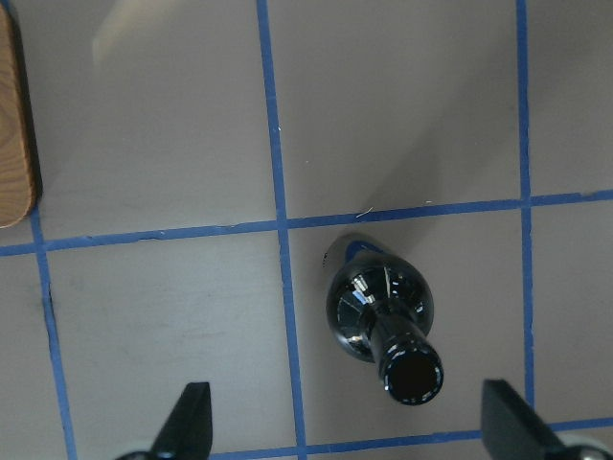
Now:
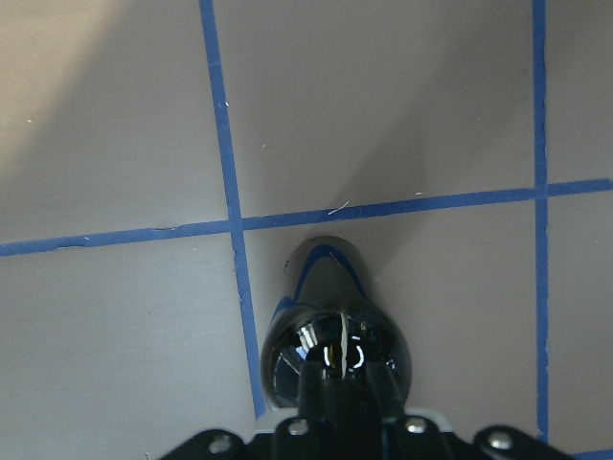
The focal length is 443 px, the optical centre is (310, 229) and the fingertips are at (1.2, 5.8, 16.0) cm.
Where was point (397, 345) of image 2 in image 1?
[426, 293]
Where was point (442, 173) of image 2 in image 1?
[448, 186]
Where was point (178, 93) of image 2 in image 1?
[241, 120]
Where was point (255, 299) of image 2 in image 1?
[295, 285]
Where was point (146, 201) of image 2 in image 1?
[211, 204]
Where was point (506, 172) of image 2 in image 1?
[498, 186]
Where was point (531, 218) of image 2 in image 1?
[518, 223]
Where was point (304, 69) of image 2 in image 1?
[341, 102]
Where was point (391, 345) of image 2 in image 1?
[421, 292]
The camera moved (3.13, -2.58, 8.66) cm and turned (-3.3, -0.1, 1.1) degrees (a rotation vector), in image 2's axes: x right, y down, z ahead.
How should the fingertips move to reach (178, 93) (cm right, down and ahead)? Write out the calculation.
Same point in image 1: (241, 120)
Lens distortion: small
With the camera's turn undone = (241, 120) rotated by (3.3, 0.1, -1.1) degrees = (238, 94)
Disparity in x = 238 - 178 = 60 px
Pixels from centre = 238 - 310 = -72 px
Depth = (focal length × move right - pixels from centre × move ahead) / disparity = (443 × 3.13 - (-72) × 8.66) / 60 = (1386.59 - (-623.52)) / 60 = 2010.11 / 60 = 33.5 cm
Right of the camera = (x - centre x) × depth / focal length = (178 - 310) × 33.5 / 443 = -10.0 cm
Down from the camera = (y - centre y) × depth / focal length = (93 - 229) × 33.5 / 443 = -10.3 cm
Offset = (right, down, depth) - fingertips = (-10.0, -10.3, 33.5) - (1.2, 5.8, 16.0) = (-11.2, -16.1, 17.5) cm
Between the fingers? no
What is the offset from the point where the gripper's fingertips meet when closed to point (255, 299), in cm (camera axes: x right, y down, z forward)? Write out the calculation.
Same point in image 1: (295, 285)
Lens distortion: small
With the camera's turn undone = (295, 285) rotated by (3.3, 0.1, -1.1) degrees = (297, 260)
Disparity in x = 297 - 255 = 42 px
Pixels from centre = 297 - 310 = -13 px
Depth = (focal length × move right - pixels from centre × move ahead) / disparity = (443 × 3.13 - (-13) × 8.66) / 42 = (1386.59 - (-112.58)) / 42 = 1499.17 / 42 = 35.7 cm
Right of the camera = (x - centre x) × depth / focal length = (255 - 310) × 35.7 / 443 = -4.4 cm
Down from the camera = (y - centre y) × depth / focal length = (299 - 229) × 35.7 / 443 = 5.6 cm
Offset = (right, down, depth) - fingertips = (-4.4, 5.6, 35.7) - (1.2, 5.8, 16.0) = (-5.6, -0.2, 19.7) cm
Between the fingers? no
